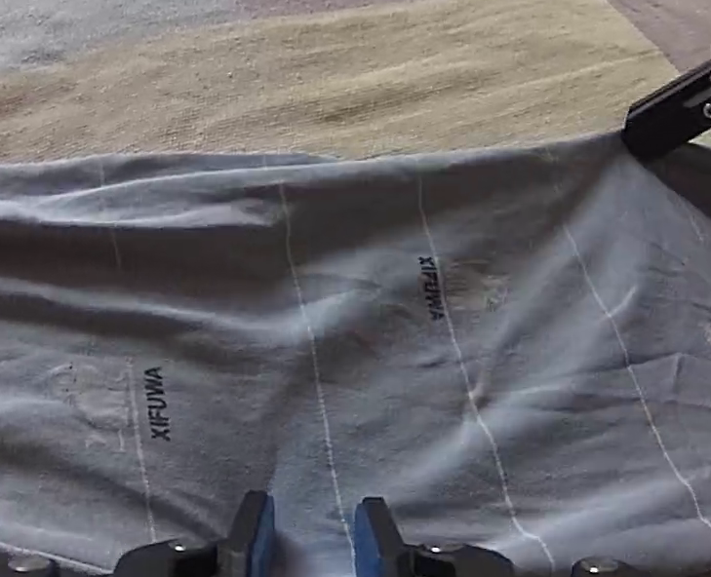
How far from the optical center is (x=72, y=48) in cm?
22.9

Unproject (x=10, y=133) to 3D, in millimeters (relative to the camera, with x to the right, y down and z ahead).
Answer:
(-105, -49, 204)

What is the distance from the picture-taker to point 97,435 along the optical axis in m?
0.148

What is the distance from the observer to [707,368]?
0.625 ft

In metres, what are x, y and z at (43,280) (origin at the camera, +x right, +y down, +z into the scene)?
(-0.076, -0.003, 0.168)

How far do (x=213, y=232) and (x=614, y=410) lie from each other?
4.38 inches

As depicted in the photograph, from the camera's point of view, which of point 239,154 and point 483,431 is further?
point 239,154

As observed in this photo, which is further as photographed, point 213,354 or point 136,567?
point 213,354

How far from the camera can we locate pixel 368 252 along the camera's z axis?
18.8 cm

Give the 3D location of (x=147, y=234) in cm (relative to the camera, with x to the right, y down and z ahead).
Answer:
(-5.2, -1.4, 17.7)

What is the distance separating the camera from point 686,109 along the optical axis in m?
0.216

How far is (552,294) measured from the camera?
196mm

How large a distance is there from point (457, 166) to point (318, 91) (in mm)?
58

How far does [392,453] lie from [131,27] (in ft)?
0.574

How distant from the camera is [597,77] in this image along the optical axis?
27.3 centimetres

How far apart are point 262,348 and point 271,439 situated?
0.024 metres

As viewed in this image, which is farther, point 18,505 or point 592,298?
point 592,298

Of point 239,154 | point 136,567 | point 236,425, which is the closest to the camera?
point 136,567

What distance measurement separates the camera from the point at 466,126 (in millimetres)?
240

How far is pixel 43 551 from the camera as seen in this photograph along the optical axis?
0.429 ft

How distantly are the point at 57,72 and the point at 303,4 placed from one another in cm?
9.6

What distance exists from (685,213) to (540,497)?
125 mm

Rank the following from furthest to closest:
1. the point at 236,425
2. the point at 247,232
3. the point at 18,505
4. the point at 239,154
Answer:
the point at 239,154
the point at 247,232
the point at 236,425
the point at 18,505
